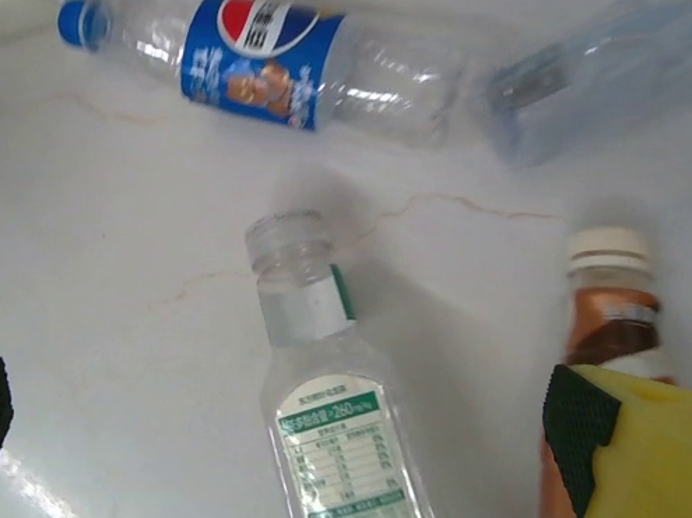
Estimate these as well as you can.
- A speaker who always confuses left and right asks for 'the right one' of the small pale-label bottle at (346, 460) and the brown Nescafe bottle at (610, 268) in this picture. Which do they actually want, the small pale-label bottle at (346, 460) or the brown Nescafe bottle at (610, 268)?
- The small pale-label bottle
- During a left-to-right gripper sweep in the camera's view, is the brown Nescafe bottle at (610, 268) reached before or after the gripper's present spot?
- After
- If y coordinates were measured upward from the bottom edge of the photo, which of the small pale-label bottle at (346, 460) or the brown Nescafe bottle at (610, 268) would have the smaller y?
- The small pale-label bottle
